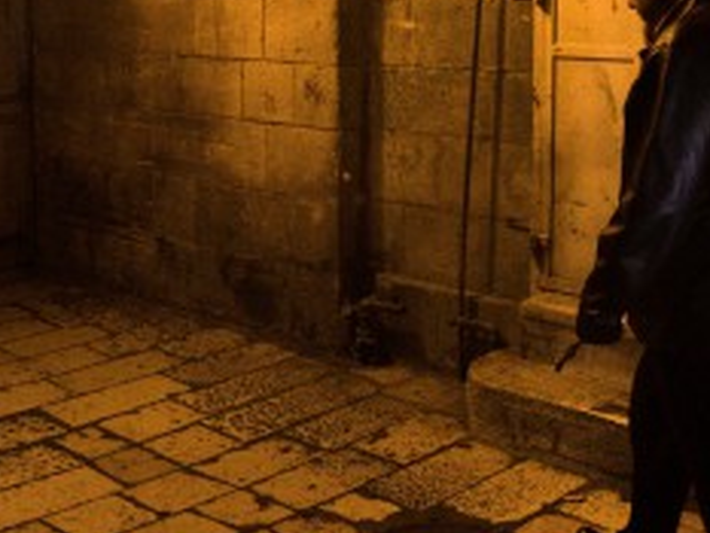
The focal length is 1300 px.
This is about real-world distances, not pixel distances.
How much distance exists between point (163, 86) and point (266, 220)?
121cm

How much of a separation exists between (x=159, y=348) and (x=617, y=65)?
2997 mm

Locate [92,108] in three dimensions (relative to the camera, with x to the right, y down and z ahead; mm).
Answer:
(-1737, -1049, 8492)

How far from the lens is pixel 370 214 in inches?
282

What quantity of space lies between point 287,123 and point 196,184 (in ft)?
2.93

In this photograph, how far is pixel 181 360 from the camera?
7052 mm

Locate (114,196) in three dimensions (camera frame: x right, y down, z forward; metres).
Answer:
(-1.58, -0.46, 8.43)

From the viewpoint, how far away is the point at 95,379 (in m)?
6.74

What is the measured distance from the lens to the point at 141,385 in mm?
6656

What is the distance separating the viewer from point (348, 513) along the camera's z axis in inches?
203

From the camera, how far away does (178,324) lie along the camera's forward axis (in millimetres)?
7734

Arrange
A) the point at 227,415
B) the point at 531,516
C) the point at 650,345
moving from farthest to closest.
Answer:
1. the point at 227,415
2. the point at 531,516
3. the point at 650,345

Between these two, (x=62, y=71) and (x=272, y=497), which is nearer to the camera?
(x=272, y=497)

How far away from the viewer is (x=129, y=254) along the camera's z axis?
834 centimetres

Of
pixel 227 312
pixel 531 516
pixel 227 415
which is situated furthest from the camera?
pixel 227 312

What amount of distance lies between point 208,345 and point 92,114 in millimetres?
2078

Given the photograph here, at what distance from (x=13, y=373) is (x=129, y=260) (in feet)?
5.54

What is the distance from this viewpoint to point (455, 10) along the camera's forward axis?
6575 millimetres

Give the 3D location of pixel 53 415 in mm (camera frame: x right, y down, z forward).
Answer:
(-1439, 710, 6193)

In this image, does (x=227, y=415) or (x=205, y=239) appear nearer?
(x=227, y=415)

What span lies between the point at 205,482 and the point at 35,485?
0.70 meters

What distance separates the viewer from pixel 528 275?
6478mm

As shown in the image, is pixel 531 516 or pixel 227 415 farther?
pixel 227 415
